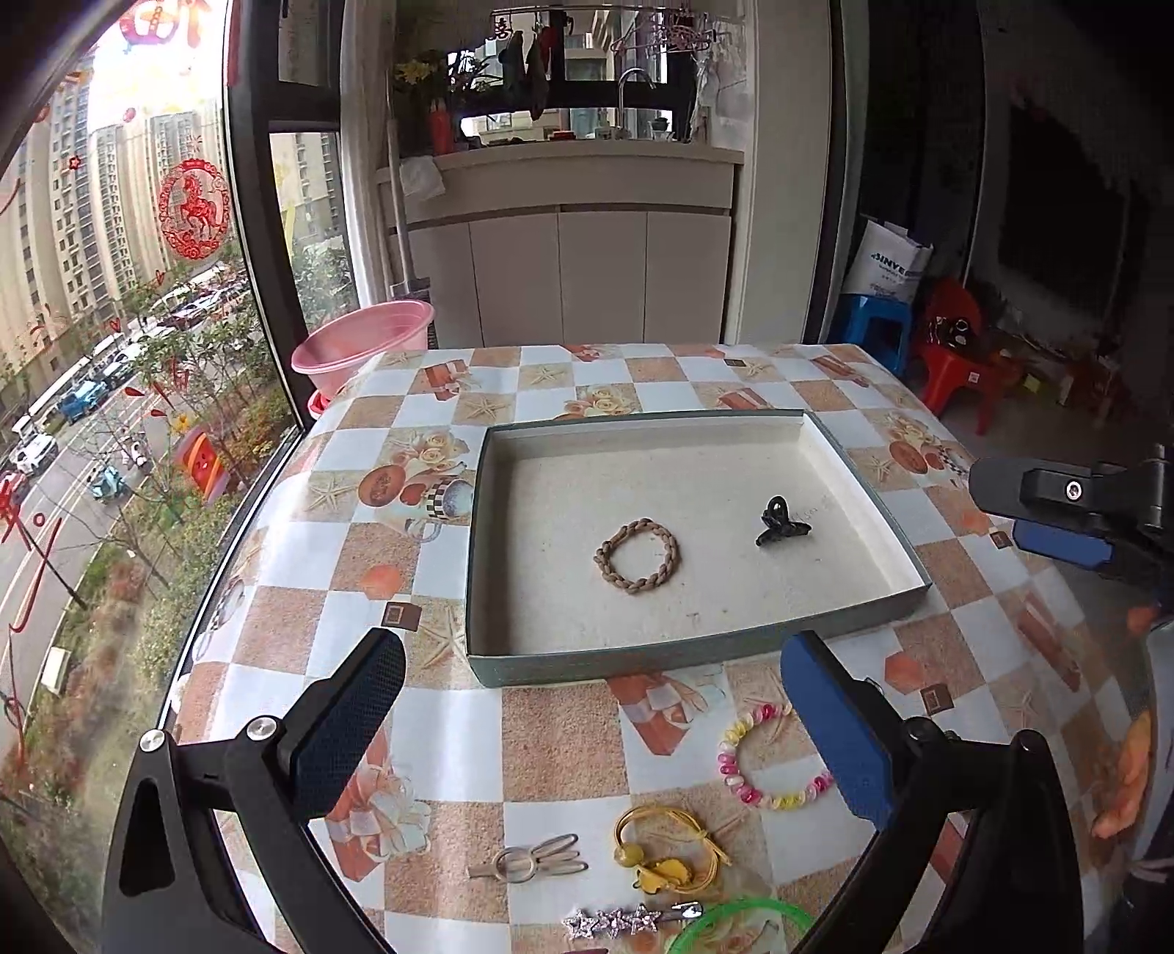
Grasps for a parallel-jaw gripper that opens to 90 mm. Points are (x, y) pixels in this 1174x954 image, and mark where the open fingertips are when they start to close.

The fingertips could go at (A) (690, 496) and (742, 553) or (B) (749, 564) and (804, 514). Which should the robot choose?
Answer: B

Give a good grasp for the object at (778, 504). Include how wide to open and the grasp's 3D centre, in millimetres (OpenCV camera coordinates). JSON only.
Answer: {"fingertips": [[751, 503], [808, 558]], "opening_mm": 65, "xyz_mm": [136, 20, 311]}

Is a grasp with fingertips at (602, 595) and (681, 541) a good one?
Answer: Yes

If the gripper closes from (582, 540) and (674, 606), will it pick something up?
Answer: Yes

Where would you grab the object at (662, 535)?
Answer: [[582, 555], [691, 565]]

